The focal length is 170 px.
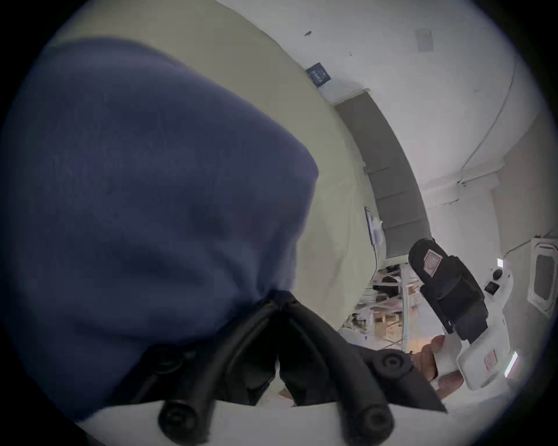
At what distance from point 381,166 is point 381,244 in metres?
0.447

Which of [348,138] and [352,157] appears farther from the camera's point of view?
[348,138]

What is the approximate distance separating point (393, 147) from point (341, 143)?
483 millimetres

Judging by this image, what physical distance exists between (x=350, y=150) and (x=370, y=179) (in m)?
0.283

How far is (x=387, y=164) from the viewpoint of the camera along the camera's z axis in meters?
0.763

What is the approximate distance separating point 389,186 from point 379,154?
0.206 m

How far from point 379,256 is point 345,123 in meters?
0.853

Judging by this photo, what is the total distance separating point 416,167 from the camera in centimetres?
144.1

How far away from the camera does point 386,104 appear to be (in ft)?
3.264

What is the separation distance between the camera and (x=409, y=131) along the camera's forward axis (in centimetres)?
121.8

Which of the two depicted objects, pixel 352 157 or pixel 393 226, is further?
pixel 393 226

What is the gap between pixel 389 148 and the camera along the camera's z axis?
0.756 metres

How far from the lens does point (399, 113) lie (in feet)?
3.474

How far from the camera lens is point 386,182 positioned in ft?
2.514

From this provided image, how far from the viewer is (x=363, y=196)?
0.593 meters

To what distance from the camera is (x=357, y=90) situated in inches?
34.18

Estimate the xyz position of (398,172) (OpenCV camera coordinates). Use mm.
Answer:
(656, -285, 732)

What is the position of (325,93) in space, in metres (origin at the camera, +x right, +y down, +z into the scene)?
(0.335, -0.956, 0.929)

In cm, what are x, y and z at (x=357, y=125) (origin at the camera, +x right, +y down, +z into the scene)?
(50.2, -63.1, 86.3)

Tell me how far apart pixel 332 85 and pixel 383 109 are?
0.596 m
